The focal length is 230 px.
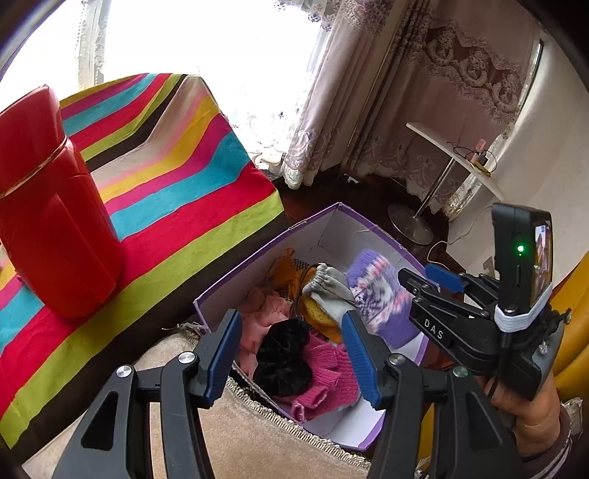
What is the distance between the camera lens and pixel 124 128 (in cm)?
35.2

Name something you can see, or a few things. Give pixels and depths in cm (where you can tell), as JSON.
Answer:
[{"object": "purple knitted sock", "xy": [376, 299]}, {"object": "purple-edged white box", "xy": [331, 228], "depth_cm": 42.4}, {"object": "striped cloth", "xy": [177, 184], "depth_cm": 33.6}, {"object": "beige cushion", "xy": [258, 442], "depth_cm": 11.6}, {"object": "red flask", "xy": [52, 228]}, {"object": "grey pouch", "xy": [328, 291], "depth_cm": 30.2}]

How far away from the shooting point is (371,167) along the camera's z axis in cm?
165.7

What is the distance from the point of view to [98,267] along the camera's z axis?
0.160 meters

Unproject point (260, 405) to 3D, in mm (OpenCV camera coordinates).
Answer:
(-27, 137, 171)

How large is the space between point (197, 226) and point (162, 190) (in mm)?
108

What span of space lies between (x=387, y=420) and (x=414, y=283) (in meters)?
0.167

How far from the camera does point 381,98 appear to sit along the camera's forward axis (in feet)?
3.965

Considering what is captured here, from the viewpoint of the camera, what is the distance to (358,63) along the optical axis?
2.669 feet

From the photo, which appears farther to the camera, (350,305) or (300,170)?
(300,170)

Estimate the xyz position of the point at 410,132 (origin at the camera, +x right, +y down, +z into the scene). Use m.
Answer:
(0.904, -0.915, 1.365)

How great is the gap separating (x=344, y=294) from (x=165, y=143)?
0.432 m

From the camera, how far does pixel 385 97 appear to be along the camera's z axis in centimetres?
119.3

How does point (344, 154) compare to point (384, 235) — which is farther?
point (344, 154)

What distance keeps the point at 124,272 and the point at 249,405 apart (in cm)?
20.2

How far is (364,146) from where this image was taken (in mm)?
1526

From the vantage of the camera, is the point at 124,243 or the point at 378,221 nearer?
the point at 124,243

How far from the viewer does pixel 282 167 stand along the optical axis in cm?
128.7
